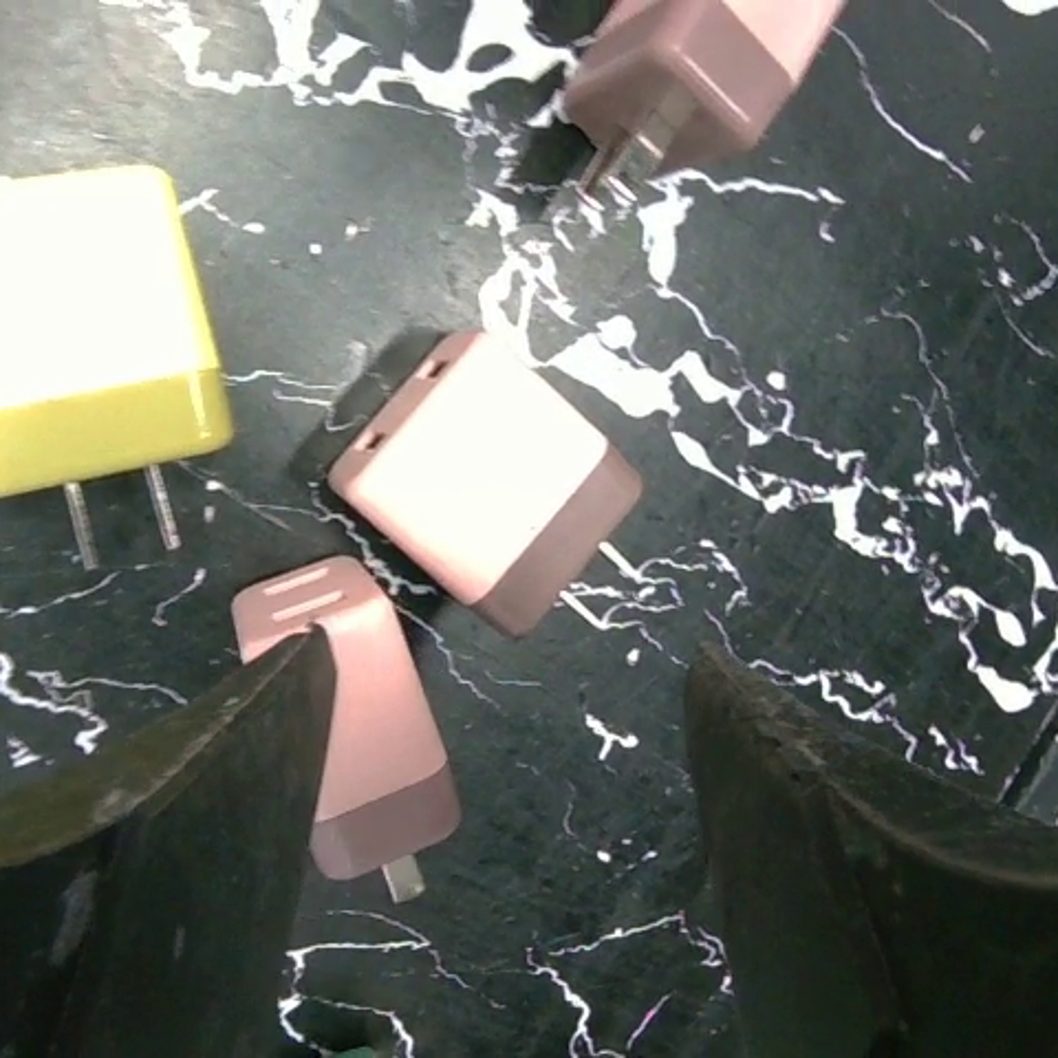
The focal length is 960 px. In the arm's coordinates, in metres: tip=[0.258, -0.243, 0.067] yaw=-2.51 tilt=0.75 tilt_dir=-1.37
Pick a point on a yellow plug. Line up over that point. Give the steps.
Yellow plug: pixel (47, 274)
Spot straight below the gripper: (440, 601)
Offset right in the image ≈ -0.061 m
Offset up in the image ≈ 0.057 m
Image right, in the arm's axes = (cos(yaw), sin(yaw)) = (cos(-2.51), sin(-2.51)) = (-0.807, -0.590)
Image up, in the arm's axes = (-sin(yaw), cos(yaw)) = (0.590, -0.807)
Move = offset right × image right + offset up × image up = -0.061 × (-0.807, -0.590) + 0.057 × (0.590, -0.807) = (0.083, -0.010) m
Target = tip + move = (0.258, -0.243) + (0.083, -0.010) = (0.341, -0.253) m
Length of the move = √(0.083² + (-0.010)²) = 0.084 m
Lined up before moving (within 0.02 m)? 0.084 ≥ 0.02, so no
